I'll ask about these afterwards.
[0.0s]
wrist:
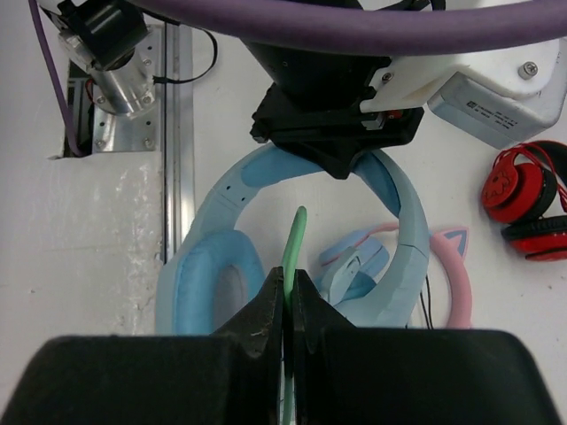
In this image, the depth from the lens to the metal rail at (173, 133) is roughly 18.9 inches.
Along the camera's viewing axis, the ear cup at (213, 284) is 9.6 inches out.
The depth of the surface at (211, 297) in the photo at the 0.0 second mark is 9.5 inches.
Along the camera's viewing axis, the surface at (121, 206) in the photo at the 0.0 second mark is 17.4 inches out.
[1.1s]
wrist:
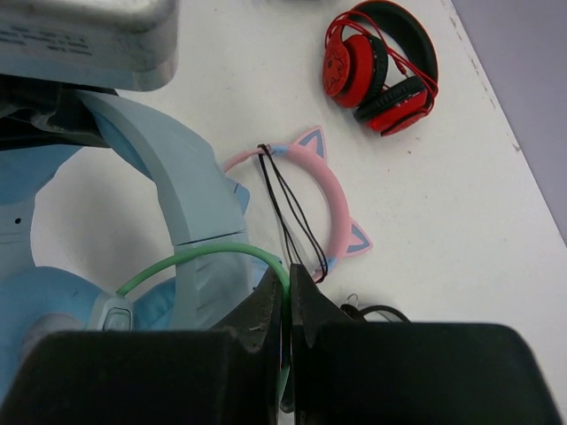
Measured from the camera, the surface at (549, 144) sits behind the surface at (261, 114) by 3.9 inches.
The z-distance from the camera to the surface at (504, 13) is 19.9 inches.
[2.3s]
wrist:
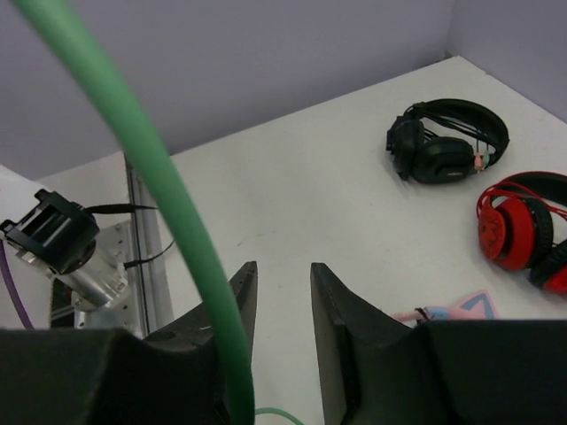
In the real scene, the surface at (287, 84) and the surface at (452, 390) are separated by 29.0 inches, point to point.
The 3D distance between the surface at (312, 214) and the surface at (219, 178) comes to 7.4 inches.
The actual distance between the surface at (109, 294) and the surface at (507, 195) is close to 21.1 inches.
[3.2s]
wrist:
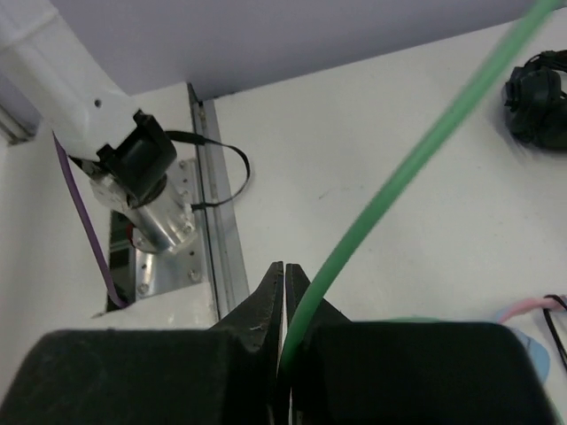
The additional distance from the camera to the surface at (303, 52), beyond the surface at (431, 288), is 9.9 inches.
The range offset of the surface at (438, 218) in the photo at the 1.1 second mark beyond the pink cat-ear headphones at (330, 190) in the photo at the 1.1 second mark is 2.7 inches.
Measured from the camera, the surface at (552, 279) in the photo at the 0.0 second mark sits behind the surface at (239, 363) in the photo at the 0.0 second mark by 17.8 inches.
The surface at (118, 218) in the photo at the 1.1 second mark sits 15.0 inches from the camera.
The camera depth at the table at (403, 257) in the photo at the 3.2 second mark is 15.5 inches.
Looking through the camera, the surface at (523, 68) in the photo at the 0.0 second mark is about 4.5 inches away.
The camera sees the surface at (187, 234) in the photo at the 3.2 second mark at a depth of 16.9 inches.
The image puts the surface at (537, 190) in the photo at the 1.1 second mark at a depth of 22.9 inches.
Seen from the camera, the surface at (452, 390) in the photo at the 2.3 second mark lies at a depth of 1.2 inches.
